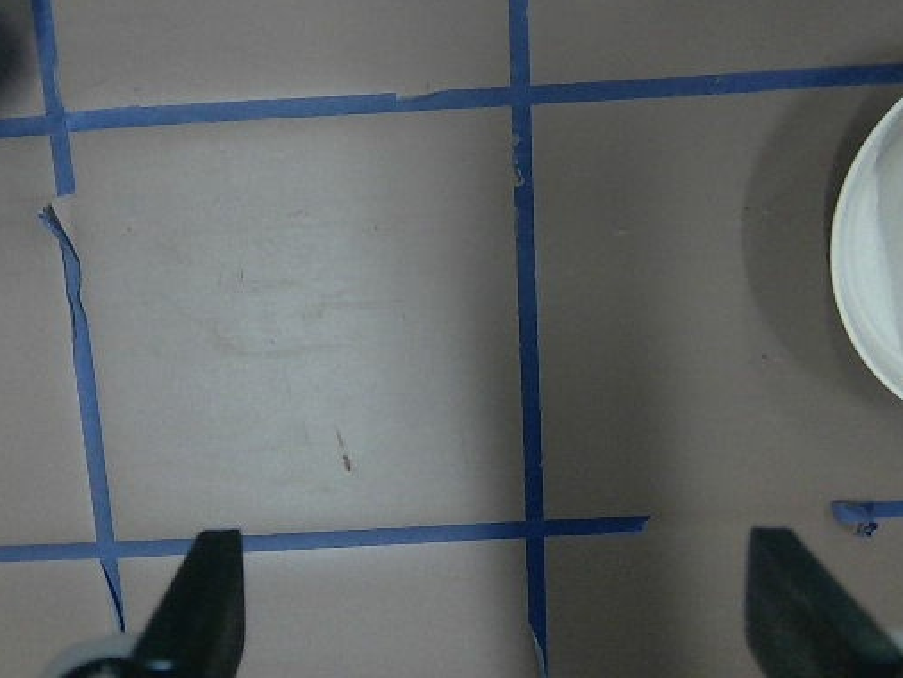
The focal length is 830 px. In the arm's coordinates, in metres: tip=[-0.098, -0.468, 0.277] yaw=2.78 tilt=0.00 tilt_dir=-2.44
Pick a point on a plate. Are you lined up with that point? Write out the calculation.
Plate: at (877, 268)
Where the gripper would land: (450, 302)
Offset right in the picture ~ 0.224 m
Offset up in the picture ~ 0.014 m
Picture right, in the arm's axes = (cos(yaw), sin(yaw)) = (cos(2.78), sin(2.78)) = (-0.935, 0.354)
Picture up, in the arm's axes = (-sin(yaw), cos(yaw)) = (-0.354, -0.935)
Move = offset right * picture right + offset up * picture up = 0.224 * (-0.935, 0.354) + 0.014 * (-0.354, -0.935) = (-0.214, 0.066) m
New position = tip + move = (-0.098, -0.468) + (-0.214, 0.066) = (-0.312, -0.402) m
Distance to move = sqrt((-0.214)**2 + 0.066**2) = 0.224 m
Lined up (within 0.02 m)? 0.224 >= 0.02, so no
